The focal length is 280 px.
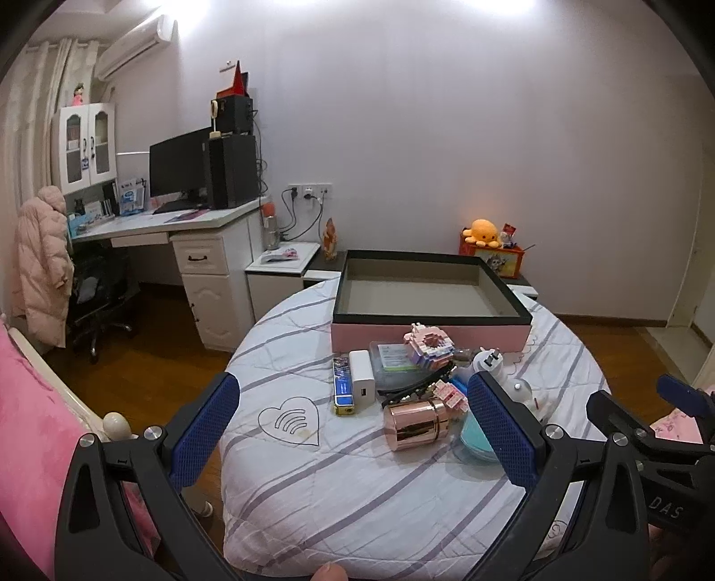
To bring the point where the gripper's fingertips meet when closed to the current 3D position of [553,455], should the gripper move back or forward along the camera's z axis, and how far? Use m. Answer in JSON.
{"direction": "back", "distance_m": 0.080}

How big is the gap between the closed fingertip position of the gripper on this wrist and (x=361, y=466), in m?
0.151

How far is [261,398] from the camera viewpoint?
28.4 centimetres

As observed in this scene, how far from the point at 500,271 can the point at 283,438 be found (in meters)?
1.387

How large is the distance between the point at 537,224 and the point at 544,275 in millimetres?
354

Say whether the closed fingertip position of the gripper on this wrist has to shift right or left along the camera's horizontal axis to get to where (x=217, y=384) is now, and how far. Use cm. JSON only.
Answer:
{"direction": "left", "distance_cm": 4.9}

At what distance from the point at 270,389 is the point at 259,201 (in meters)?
1.309

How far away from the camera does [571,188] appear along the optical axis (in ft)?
3.907

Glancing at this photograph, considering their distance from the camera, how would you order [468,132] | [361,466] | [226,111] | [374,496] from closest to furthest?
1. [374,496]
2. [361,466]
3. [226,111]
4. [468,132]

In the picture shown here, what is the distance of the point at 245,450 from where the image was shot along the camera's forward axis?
0.227m

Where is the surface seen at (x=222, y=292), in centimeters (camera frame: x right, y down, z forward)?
(-60.4, -0.9, 120.2)

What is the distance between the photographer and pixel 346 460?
0.731 feet

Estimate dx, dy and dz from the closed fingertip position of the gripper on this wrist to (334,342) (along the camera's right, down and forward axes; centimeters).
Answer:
(-2.2, 2.9, 23.2)

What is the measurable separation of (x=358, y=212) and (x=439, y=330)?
1271mm

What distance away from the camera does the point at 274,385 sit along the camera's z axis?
0.998 feet

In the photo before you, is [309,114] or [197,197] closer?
[309,114]

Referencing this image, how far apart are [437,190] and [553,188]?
2.493 feet

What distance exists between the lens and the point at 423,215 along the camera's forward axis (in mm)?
1444

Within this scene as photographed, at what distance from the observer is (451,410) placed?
23.6 cm

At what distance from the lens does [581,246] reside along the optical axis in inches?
52.71

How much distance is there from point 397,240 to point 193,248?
107.3 cm

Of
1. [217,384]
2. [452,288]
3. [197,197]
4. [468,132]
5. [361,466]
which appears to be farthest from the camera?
[197,197]

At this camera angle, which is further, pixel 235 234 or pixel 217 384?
pixel 235 234

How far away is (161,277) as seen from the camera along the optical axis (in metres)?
1.922

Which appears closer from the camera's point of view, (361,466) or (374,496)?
(374,496)

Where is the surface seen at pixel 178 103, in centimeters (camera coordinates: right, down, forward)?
(-114.0, -126.6, 122.5)

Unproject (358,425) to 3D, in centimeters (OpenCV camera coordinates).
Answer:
(0.7, 13.4, 26.0)
